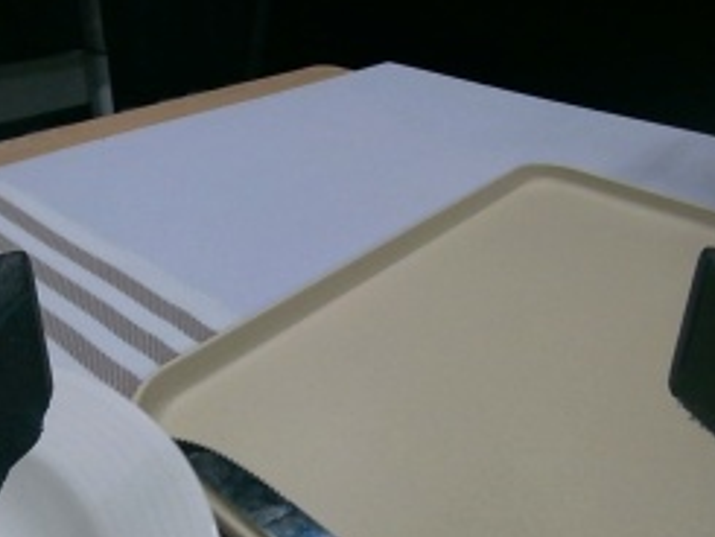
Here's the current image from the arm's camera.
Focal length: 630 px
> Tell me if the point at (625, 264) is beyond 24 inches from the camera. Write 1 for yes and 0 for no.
0
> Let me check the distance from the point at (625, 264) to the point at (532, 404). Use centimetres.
15.7
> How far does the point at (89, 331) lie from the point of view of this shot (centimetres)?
28.5
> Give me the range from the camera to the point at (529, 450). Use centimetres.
24.5
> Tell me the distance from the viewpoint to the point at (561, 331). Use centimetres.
31.9
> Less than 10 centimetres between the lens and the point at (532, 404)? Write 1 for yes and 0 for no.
0
